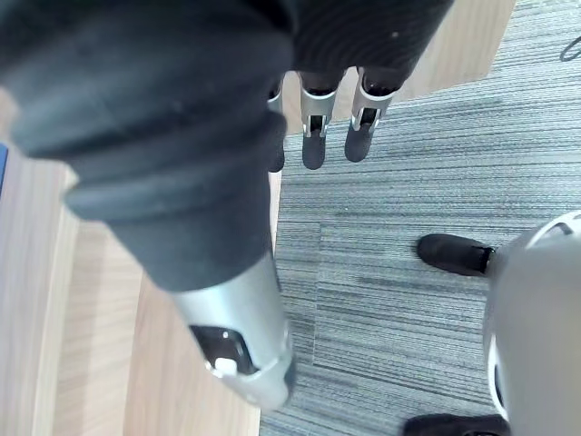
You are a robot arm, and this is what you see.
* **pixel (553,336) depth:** 10.7 centimetres
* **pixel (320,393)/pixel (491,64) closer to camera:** pixel (491,64)
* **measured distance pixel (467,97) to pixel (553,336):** 59.4 centimetres
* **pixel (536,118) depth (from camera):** 49.6 centimetres
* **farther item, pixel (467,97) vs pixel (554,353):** pixel (467,97)
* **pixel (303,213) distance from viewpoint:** 65.7 centimetres
